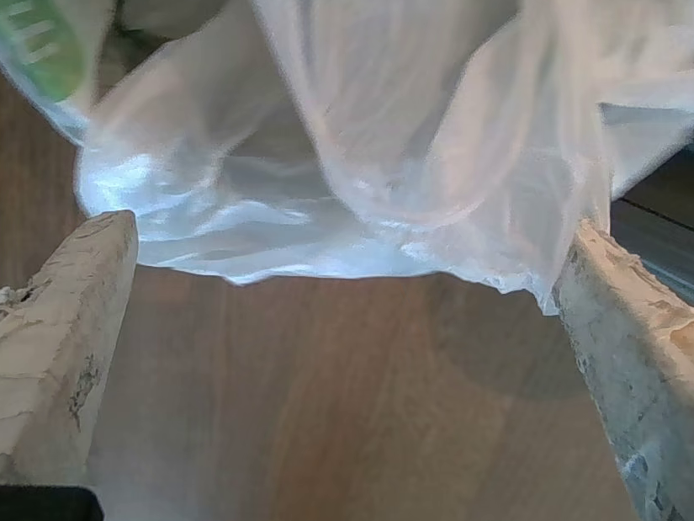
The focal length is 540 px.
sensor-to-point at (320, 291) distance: 50 cm.
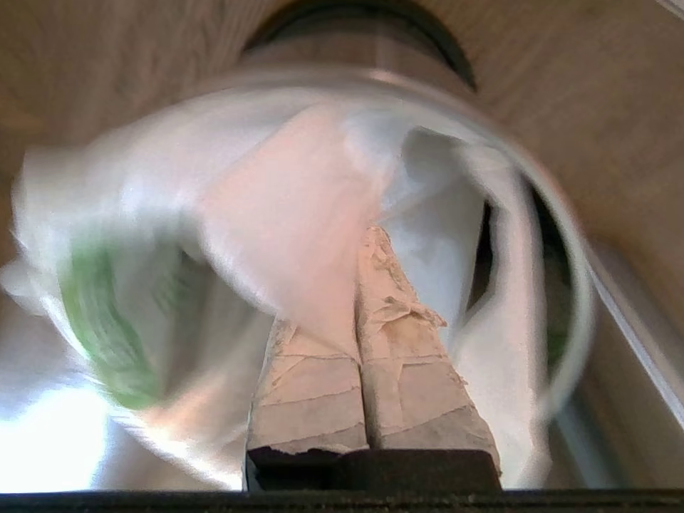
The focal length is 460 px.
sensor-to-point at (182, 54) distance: 42 cm.
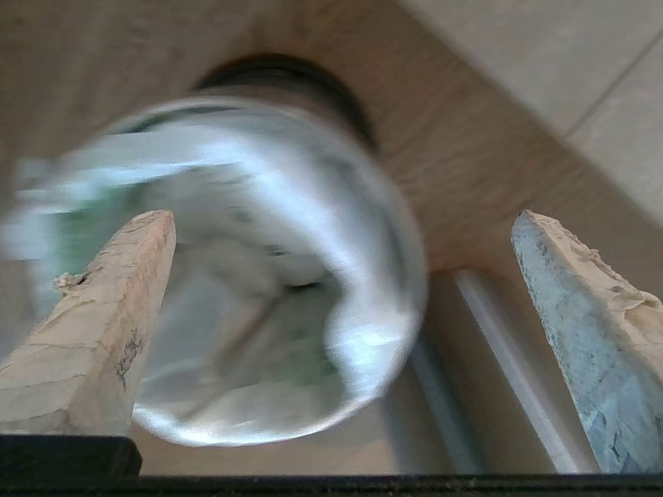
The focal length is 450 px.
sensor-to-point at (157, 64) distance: 46 cm.
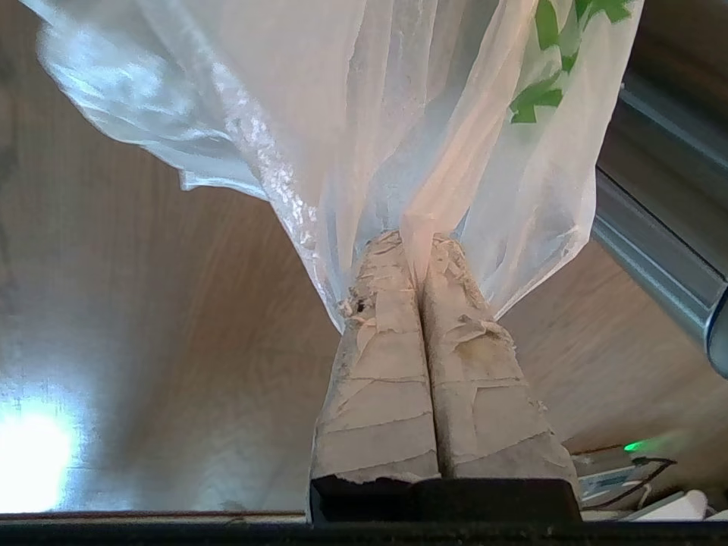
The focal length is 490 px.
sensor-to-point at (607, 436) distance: 103 cm.
